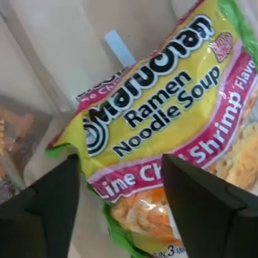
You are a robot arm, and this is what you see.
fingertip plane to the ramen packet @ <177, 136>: 0.013 m
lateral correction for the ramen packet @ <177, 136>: Right
